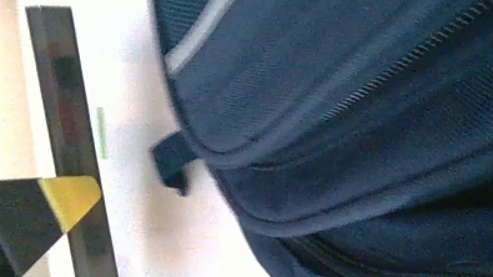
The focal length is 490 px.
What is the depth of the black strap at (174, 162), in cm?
35.7
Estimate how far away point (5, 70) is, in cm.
71.2
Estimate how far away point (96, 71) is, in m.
0.473
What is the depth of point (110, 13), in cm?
43.4
